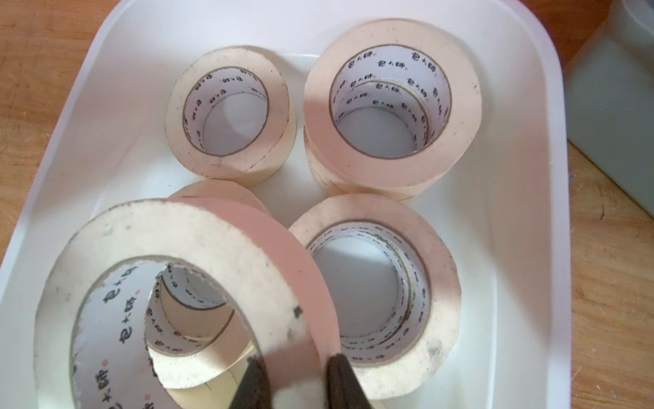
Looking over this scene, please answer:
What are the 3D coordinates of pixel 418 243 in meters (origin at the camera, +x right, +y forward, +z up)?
(0.055, 0.184, -0.022)

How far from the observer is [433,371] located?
16.8 cm

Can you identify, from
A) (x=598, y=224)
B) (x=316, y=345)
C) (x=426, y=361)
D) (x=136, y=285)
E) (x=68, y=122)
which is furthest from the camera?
(x=598, y=224)

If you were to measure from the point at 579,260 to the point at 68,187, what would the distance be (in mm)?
411

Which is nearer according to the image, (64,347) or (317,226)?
(64,347)

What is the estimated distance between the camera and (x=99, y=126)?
0.229 metres

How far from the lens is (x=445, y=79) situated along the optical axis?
208mm

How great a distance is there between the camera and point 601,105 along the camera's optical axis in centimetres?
21.8

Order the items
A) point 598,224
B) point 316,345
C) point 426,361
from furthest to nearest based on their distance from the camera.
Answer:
1. point 598,224
2. point 426,361
3. point 316,345

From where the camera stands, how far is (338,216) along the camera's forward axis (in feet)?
0.622

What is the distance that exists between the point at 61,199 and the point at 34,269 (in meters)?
0.052

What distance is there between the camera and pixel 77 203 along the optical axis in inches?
8.59

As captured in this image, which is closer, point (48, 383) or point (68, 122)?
point (48, 383)

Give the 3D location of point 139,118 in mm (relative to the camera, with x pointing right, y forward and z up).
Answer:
(-185, 267, 79)

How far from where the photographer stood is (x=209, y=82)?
10.47 inches

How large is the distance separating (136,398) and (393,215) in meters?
0.158

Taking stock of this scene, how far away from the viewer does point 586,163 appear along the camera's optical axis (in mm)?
267

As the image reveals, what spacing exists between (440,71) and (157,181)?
26.9 cm

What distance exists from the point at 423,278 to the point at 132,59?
0.298 meters

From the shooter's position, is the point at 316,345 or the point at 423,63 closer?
the point at 316,345

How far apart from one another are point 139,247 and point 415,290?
172mm

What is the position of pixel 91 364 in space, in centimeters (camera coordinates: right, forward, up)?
(-8.7, 9.7, -5.5)

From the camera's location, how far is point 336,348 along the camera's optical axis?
90 millimetres
